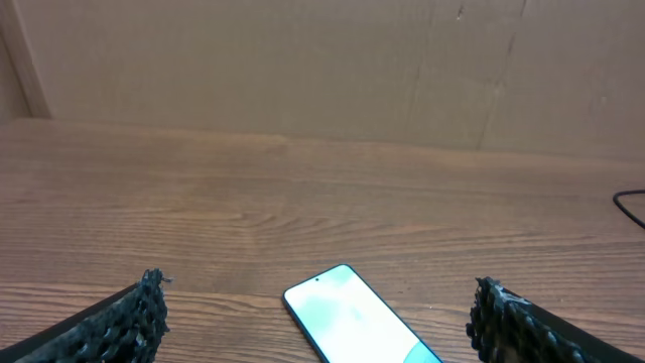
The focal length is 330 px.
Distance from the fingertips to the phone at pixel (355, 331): 19 cm.
